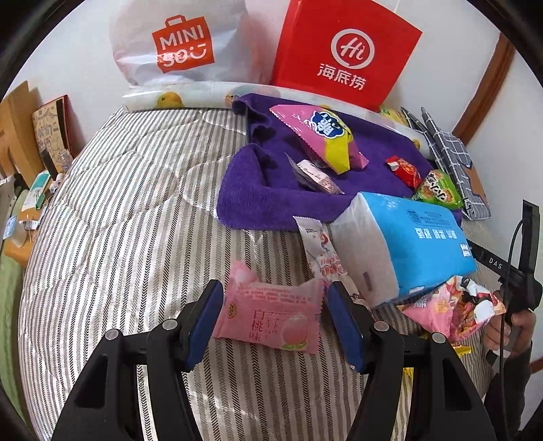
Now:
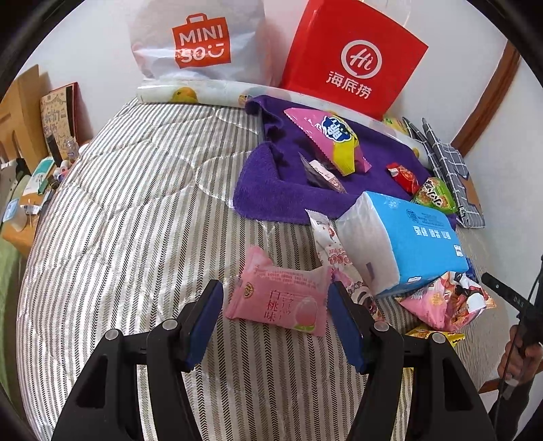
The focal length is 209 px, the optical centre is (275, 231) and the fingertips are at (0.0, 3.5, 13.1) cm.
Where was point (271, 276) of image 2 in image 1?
[255, 294]
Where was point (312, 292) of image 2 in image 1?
[302, 308]
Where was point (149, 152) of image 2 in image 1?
[134, 164]
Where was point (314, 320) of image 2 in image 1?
[305, 338]
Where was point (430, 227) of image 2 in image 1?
[434, 227]
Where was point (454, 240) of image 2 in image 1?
[461, 239]
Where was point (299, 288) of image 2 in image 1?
[286, 306]
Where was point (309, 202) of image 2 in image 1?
[297, 208]
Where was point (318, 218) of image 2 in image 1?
[308, 226]
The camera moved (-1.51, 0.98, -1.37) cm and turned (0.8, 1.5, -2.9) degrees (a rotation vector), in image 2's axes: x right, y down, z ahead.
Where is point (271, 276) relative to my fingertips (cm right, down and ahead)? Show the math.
Same point in image 1: (255, 294)
Lens distortion: small
Corrected for the turn = (255, 294) rotated by (-0.8, -1.5, 2.9) degrees = (246, 296)
Shift in x = 246 - 271 = -25 px
Pixels from centre = 246 - 275 = -29 px
Depth = (focal length · move right - pixels from centre · move ahead) / shift = (209 · (-1.51) - (-29) · (-1.37)) / (-25) = (-315.59 - 39.73) / (-25) = -355.32 / (-25) = 14.2 cm
Right of the camera = (x - centre x) · depth / focal length = (271 - 275) · 14.2 / 209 = -0.3 cm
Down from the camera = (y - centre y) · depth / focal length = (276 - 231) · 14.2 / 209 = 3.1 cm
Offset = (right, down, depth) - fingertips = (-0.3, 3.1, 14.2) - (0.0, 3.5, 13.1) = (-0.3, -0.4, 1.1) cm
Between the fingers? maybe
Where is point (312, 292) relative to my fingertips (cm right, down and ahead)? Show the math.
Same point in image 1: (302, 308)
Lens distortion: too large to triangulate
Estimated depth ≈ 14.0 cm
Right of the camera ≈ 2.6 cm
Down from the camera ≈ 4.3 cm
Offset = (right, down, depth) - fingertips = (2.6, 4.3, 14.0) - (0.0, 3.5, 13.1) = (2.6, 0.8, 0.9) cm
Between the fingers? maybe
